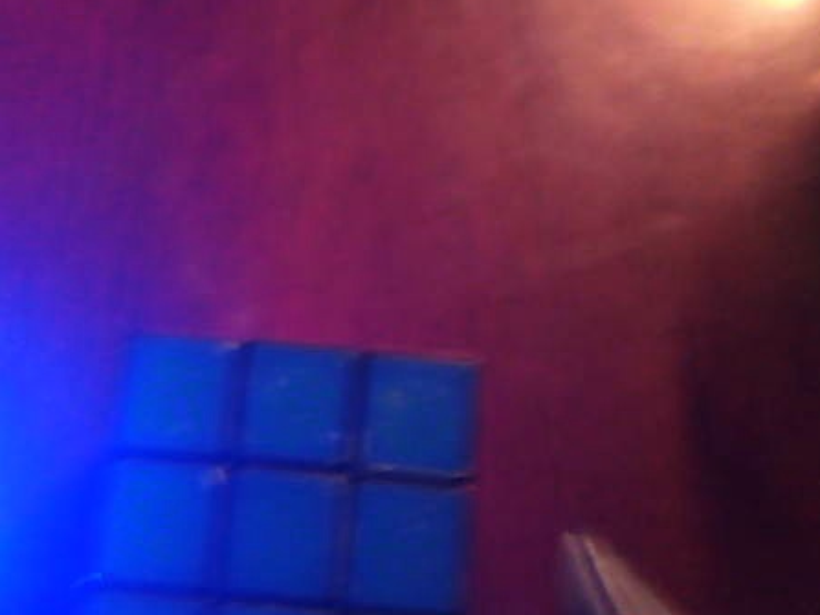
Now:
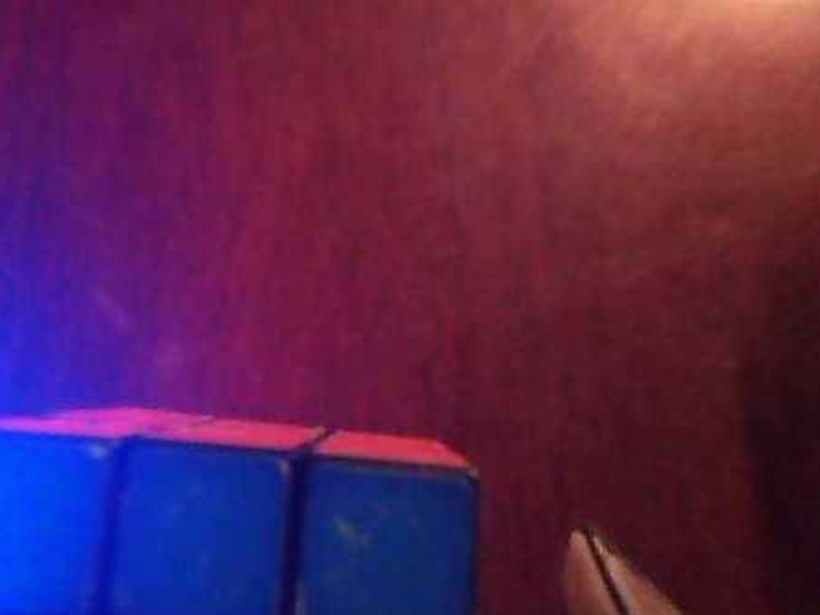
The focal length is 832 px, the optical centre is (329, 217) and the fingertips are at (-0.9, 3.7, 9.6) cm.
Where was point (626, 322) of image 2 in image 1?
[592, 293]
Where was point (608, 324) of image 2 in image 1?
[578, 294]
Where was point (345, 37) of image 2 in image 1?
[379, 72]
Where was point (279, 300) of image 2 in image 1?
[327, 275]
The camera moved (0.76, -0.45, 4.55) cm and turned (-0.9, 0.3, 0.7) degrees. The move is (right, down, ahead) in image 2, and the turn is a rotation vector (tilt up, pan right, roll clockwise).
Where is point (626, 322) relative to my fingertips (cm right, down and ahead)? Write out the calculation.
Match in image 1: (592, 293)
Lens distortion: small
Without the rotation = (592, 293) rotated by (0.9, -0.3, -0.7) degrees = (588, 277)
Parallax in y = 277 - 322 = -45 px
Pixels from centre = 277 - 217 = 60 px
Depth = (focal length * move down - pixels from centre * move ahead) / parallax = (832 * (-0.45) - 60 * 4.55) / (-45) = (-374.4 - 273) / (-45) = -647.4 / (-45) = 14.4 cm
Right of the camera = (x - centre x) * depth / focal length = (626 - 329) * 14.4 / 832 = 5.1 cm
Down from the camera = (y - centre y) * depth / focal length = (322 - 217) * 14.4 / 832 = 1.8 cm
From the fingertips = (right, down, depth) - fingertips = (5.1, 1.8, 14.4) - (-0.9, 3.7, 9.6) = (6.0, -1.9, 4.8) cm
Between the fingers? no
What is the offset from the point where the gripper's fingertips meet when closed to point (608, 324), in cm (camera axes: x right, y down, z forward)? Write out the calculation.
Match in image 1: (578, 294)
Lens distortion: small
Without the rotation = (578, 294) rotated by (0.9, -0.3, -0.7) degrees = (574, 278)
Parallax in y = 278 - 324 = -46 px
Pixels from centre = 278 - 217 = 61 px
Depth = (focal length * move down - pixels from centre * move ahead) / parallax = (832 * (-0.45) - 61 * 4.55) / (-46) = (-374.4 - 277.55) / (-46) = -651.95 / (-46) = 14.2 cm
Right of the camera = (x - centre x) * depth / focal length = (608 - 329) * 14.2 / 832 = 4.8 cm
Down from the camera = (y - centre y) * depth / focal length = (324 - 217) * 14.2 / 832 = 1.8 cm
From the fingertips = (right, down, depth) - fingertips = (4.8, 1.8, 14.2) - (-0.9, 3.7, 9.6) = (5.7, -1.9, 4.6) cm
Between the fingers? no
